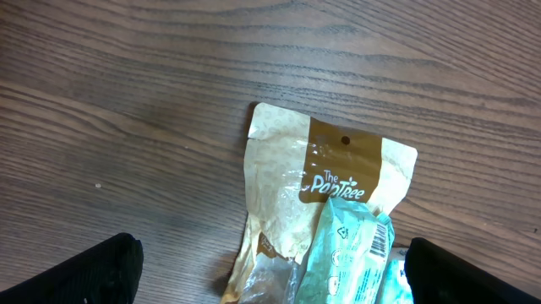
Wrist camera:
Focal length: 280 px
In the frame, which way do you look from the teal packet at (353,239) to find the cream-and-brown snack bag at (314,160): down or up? up
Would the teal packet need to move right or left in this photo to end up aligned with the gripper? left
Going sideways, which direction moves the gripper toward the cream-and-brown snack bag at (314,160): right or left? right
